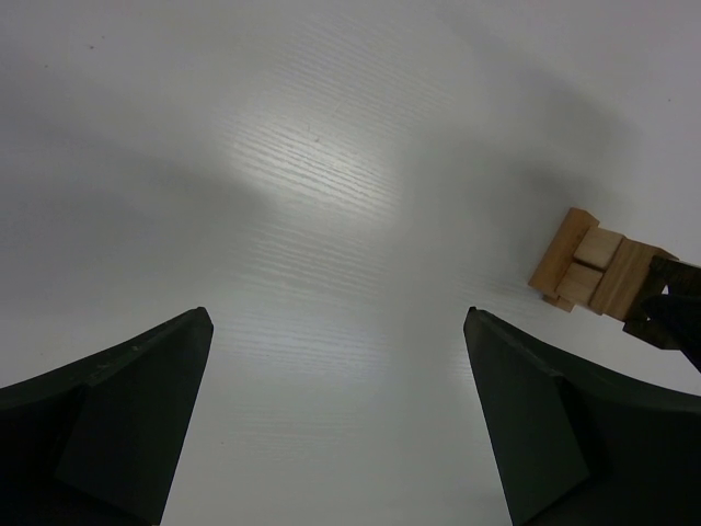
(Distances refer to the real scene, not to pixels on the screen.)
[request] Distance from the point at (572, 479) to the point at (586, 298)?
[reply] 0.300 metres
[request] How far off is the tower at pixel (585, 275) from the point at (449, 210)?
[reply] Approximately 0.131 metres.
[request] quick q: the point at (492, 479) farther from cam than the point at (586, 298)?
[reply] yes
